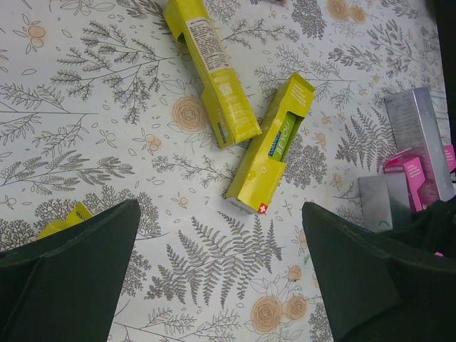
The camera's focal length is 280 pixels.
Sweeping sideways from the photo's centre, which direction gets you to the pink box seen at <404, 163> before you hit the edge, right or left?
right
For someone behind the camera facing the same way, is the yellow board seen at <80, 214> on their right-hand side?
no
